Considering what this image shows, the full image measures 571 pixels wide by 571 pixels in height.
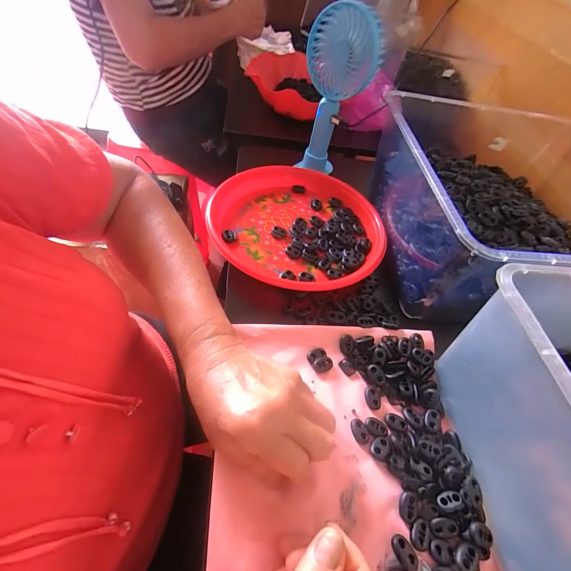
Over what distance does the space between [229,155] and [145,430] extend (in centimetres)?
79.9

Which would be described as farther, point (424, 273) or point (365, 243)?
point (365, 243)

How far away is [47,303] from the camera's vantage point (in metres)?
0.191

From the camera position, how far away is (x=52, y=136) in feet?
0.795

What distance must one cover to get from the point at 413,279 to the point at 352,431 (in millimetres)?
178

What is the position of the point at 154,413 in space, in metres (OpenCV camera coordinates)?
(-0.128, 0.125, 0.284)

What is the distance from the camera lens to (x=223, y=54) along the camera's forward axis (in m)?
0.874

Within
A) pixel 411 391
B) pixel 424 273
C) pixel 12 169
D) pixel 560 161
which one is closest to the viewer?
pixel 12 169

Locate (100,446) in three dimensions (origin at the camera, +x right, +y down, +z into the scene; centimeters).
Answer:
(-13.9, 12.1, 21.7)

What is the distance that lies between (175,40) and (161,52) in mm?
42

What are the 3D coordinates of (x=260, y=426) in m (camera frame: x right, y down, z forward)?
(-0.017, 0.095, 0.198)

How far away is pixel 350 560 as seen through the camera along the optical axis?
0.175 meters

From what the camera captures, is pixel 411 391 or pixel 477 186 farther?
pixel 477 186

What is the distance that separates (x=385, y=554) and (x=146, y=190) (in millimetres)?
397

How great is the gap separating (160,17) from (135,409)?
0.728m

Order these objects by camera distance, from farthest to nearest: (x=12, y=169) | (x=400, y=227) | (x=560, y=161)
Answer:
1. (x=560, y=161)
2. (x=400, y=227)
3. (x=12, y=169)

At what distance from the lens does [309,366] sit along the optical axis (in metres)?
0.306

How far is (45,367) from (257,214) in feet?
1.007

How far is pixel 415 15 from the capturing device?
63.6cm

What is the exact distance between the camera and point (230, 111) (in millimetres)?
1149

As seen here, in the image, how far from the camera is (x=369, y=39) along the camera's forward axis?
13.23 inches

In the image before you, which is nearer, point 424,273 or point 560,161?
point 424,273

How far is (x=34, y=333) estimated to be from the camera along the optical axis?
181mm
